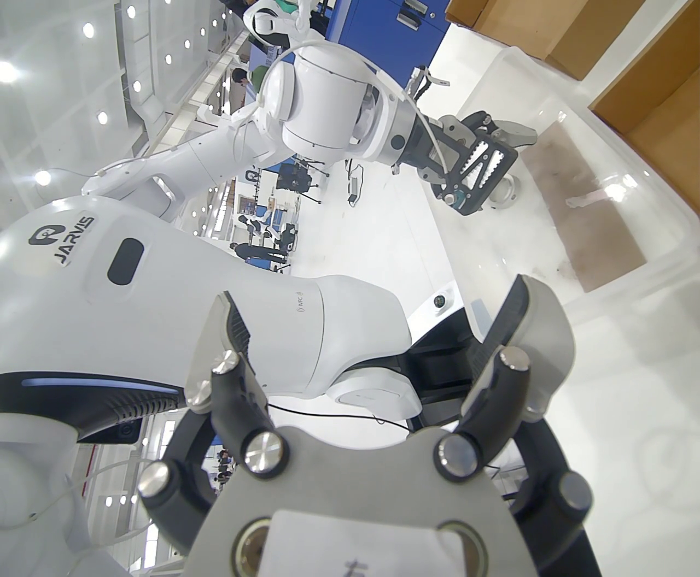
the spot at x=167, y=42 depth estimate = 403.6 cm
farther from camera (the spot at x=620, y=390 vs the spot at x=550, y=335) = the spot at x=620, y=390
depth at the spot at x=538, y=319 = 8.1 cm
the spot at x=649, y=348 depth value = 22.7 cm
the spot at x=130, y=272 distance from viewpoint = 28.6 cm
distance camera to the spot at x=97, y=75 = 299.3 cm
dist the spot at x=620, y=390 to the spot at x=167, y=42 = 664.2 cm
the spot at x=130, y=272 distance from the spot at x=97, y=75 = 495.9 cm
